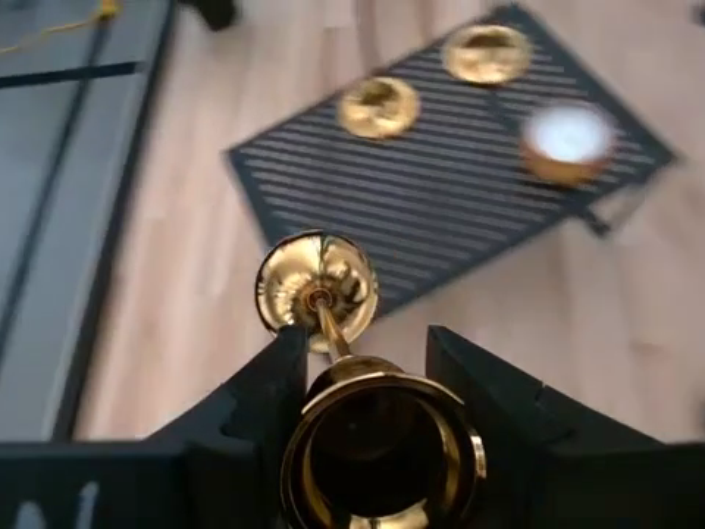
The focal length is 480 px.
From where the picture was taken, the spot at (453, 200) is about 0.395 m away.
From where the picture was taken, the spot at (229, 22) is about 0.714 m away.
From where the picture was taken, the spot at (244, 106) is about 0.651 m away.
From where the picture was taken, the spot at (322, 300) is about 0.254 m away.
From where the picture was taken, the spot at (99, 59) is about 2.081 m away.
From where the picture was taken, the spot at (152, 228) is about 0.597 m away.
